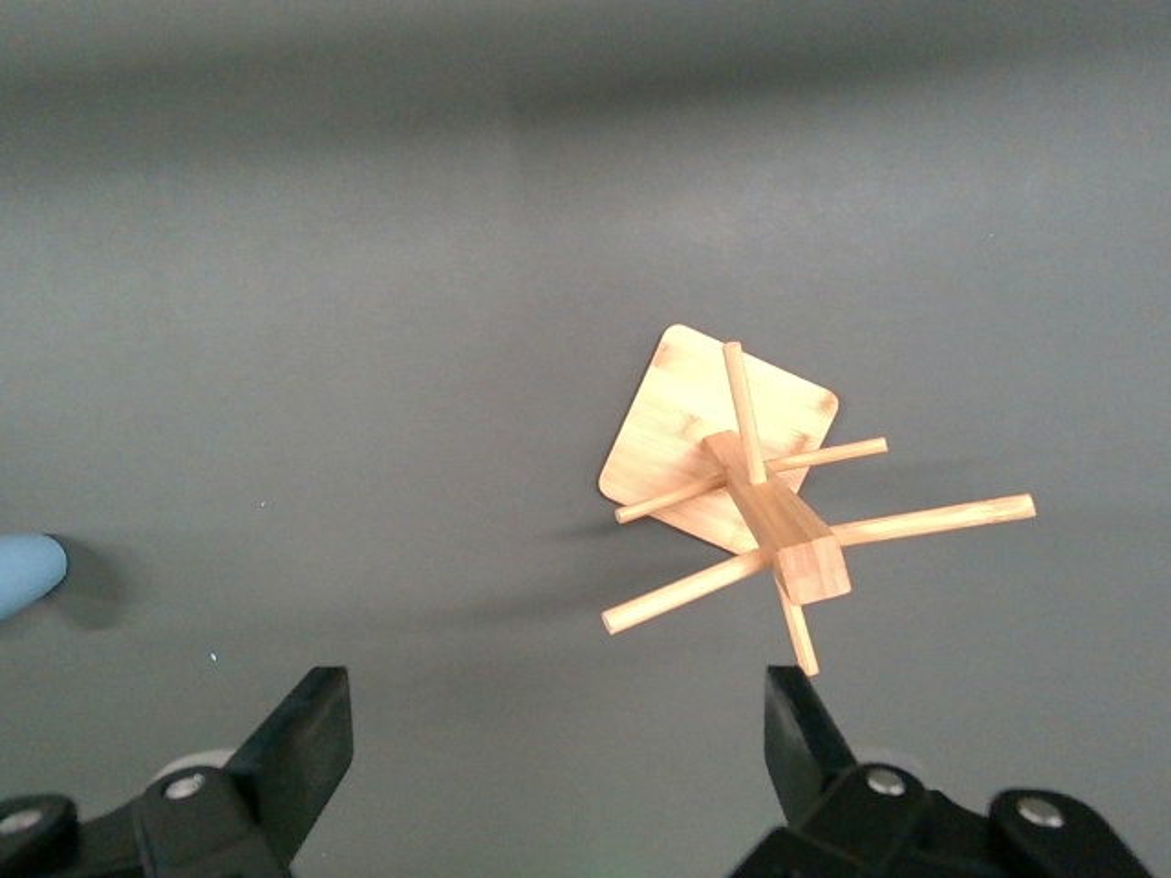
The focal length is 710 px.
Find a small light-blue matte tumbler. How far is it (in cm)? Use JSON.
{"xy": [33, 566], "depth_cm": 62.4}
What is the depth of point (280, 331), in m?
0.630
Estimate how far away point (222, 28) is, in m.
0.600
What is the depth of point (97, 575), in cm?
66.8
